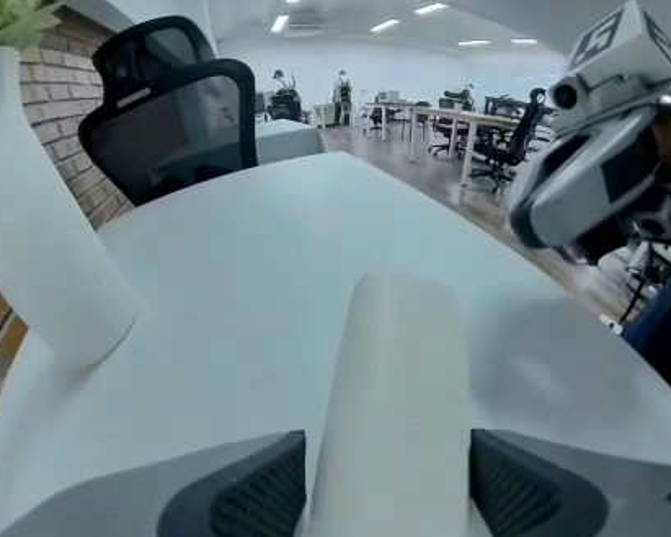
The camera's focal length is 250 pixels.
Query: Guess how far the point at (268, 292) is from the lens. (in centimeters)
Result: The point at (268, 292) sits 19.8 cm from the camera.
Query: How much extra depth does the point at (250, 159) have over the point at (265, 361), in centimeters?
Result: The range offset of the point at (250, 159) beyond the point at (265, 361) is 56.2 cm.
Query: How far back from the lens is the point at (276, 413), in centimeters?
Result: In this image, the depth of the point at (276, 413) is roughly 11.7 cm.
